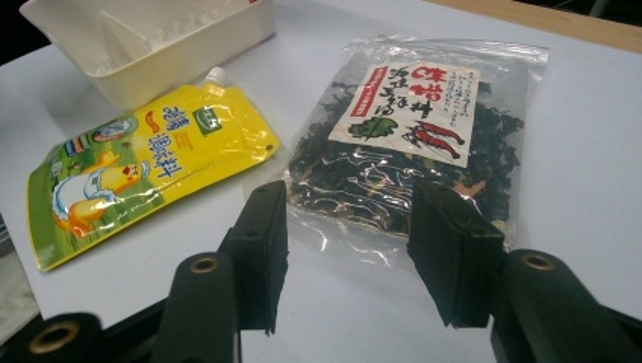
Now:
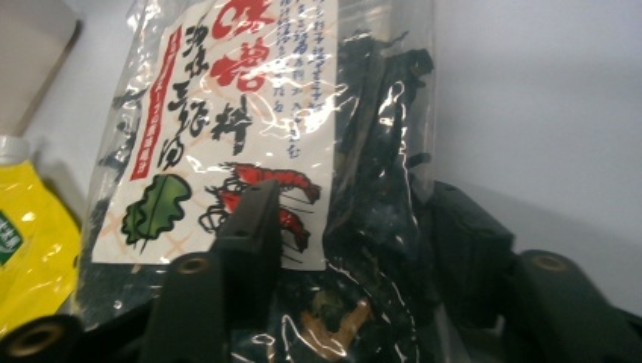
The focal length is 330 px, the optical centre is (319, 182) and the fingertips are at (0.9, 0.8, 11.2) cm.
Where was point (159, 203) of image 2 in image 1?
[378, 126]
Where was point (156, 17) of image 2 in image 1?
[367, 58]
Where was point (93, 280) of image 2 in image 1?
[327, 147]
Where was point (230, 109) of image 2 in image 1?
[420, 103]
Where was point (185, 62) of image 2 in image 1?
[390, 81]
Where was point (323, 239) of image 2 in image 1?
[466, 158]
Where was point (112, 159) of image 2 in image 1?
[328, 106]
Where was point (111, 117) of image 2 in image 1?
[329, 90]
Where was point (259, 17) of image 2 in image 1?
[439, 78]
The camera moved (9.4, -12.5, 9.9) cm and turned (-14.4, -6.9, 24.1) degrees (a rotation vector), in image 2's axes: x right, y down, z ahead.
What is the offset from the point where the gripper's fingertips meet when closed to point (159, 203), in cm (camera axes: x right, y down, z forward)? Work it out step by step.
Same point in image 1: (378, 126)
Lens distortion: small
Corrected for the turn = (378, 126) rotated by (14.4, 6.9, -24.1) degrees = (376, 3)
Disparity in x = 376 - 159 = 217 px
Pixels from centre = 376 - 319 = 57 px
Depth = (focal length * move right - pixels from centre * move ahead) / disparity = (330 * 9.4 - 57 * 9.9) / 217 = (3102 - 564.3) / 217 = 2537.7 / 217 = 11.7 cm
Right of the camera = (x - centre x) * depth / focal length = (159 - 319) * 11.7 / 330 = -5.7 cm
Down from the camera = (y - centre y) * depth / focal length = (203 - 182) * 11.7 / 330 = 0.7 cm
Offset = (right, down, depth) - fingertips = (-5.7, 0.7, 11.7) - (0.9, 0.8, 11.2) = (-6.6, -0.1, 0.5) cm
Would the fingertips close on that exact spot? no
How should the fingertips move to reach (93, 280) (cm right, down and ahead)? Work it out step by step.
Same point in image 1: (327, 147)
Lens distortion: small
Corrected for the turn = (327, 147) rotated by (14.4, 6.9, -24.1) degrees = (334, 52)
Disparity in x = 334 - 93 = 241 px
Pixels from centre = 334 - 319 = 15 px
Depth = (focal length * move right - pixels from centre * move ahead) / disparity = (330 * 9.4 - 15 * 9.9) / 241 = (3102 - 148.5) / 241 = 2953.5 / 241 = 12.3 cm
Right of the camera: about -8.6 cm
Down from the camera: about 3.7 cm
Offset = (right, down, depth) - fingertips = (-8.6, 3.7, 12.3) - (0.9, 0.8, 11.2) = (-9.5, 2.9, 1.1) cm
Would the fingertips close on that exact spot? no
